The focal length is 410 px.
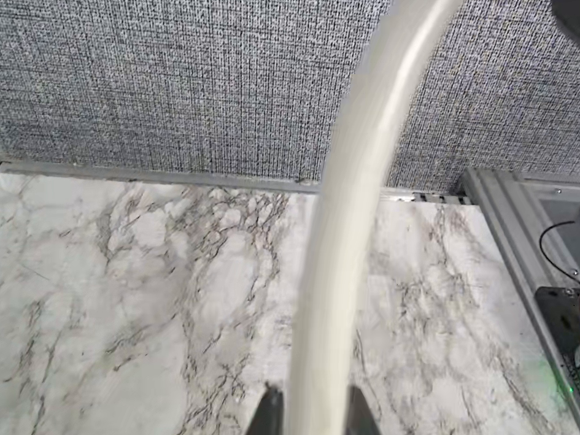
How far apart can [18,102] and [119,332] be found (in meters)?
0.349

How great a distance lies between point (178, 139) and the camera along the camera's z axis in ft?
1.945

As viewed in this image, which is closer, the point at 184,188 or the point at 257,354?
the point at 257,354

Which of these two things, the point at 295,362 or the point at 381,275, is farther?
the point at 381,275

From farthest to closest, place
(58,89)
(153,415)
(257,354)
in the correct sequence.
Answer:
(58,89) > (257,354) > (153,415)

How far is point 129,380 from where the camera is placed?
380mm

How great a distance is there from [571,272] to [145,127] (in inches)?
23.01

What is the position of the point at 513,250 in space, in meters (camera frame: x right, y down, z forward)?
(0.286, 0.038, 0.523)

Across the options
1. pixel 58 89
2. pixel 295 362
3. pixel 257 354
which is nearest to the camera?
pixel 295 362

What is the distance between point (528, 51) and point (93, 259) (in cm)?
57.3

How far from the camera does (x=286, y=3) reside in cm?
46.6

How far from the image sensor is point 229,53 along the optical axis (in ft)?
1.666

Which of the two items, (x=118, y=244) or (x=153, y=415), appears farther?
(x=118, y=244)

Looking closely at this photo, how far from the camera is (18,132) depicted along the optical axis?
1.910ft

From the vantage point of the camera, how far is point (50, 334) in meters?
0.400

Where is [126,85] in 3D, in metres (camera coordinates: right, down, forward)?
(-0.214, -0.164, 0.536)

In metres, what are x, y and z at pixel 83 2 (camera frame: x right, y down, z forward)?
(-0.240, -0.235, 0.466)

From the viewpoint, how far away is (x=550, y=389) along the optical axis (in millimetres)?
410

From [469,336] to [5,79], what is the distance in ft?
2.059

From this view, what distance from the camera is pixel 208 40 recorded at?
1.629ft

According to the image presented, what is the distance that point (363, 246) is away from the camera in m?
0.070

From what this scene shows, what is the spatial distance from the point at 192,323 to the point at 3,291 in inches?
7.41

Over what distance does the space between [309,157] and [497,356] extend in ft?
1.113
